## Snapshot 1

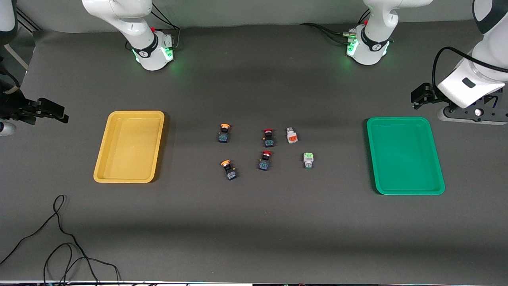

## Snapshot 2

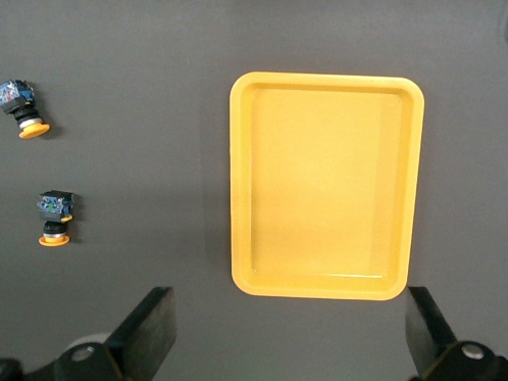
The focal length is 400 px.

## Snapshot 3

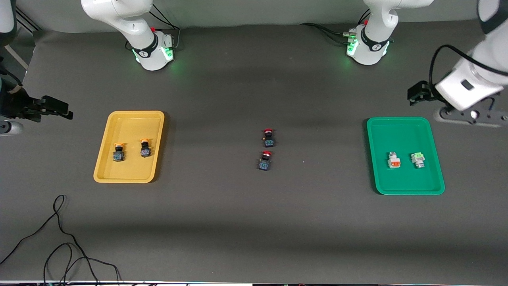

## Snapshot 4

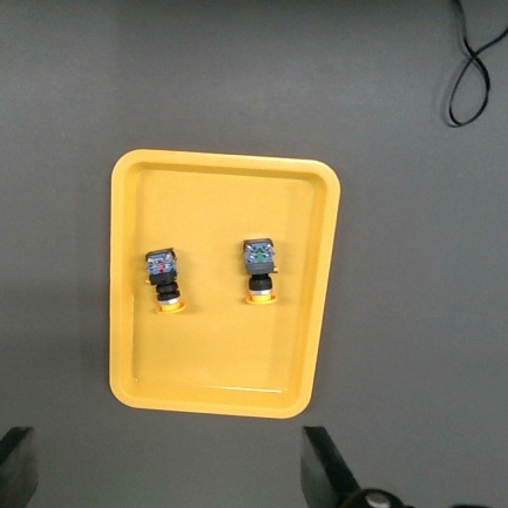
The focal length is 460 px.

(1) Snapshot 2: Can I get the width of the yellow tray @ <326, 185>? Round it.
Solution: Roughly 27cm.
